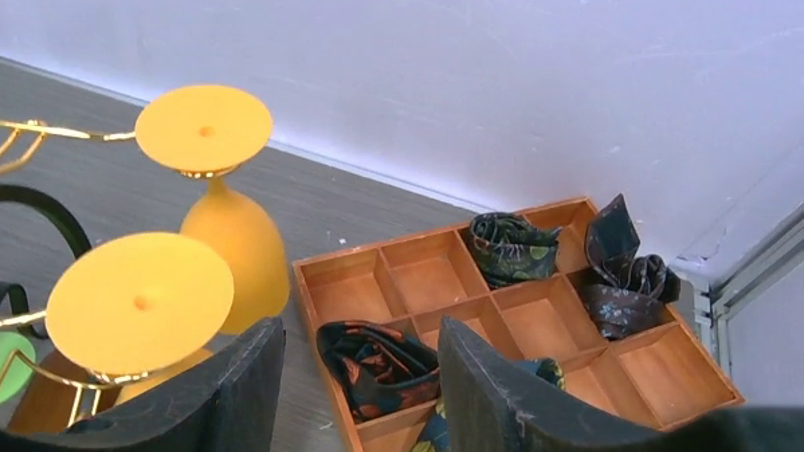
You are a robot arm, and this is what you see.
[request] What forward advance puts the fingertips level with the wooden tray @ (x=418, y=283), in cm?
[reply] 26.2
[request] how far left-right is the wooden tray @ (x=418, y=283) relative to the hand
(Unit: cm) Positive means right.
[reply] 5.6
